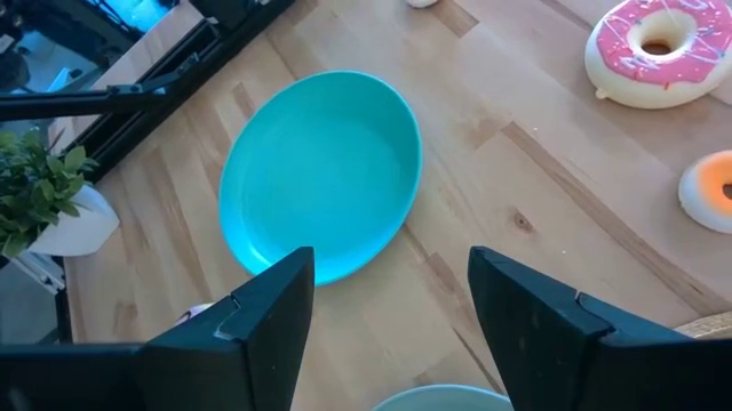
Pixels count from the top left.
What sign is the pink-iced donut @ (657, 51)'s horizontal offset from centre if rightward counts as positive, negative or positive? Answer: positive
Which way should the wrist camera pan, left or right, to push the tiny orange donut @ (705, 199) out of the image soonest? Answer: left
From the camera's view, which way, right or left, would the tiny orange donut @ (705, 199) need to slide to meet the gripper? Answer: left
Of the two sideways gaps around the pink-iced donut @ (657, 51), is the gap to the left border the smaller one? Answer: no
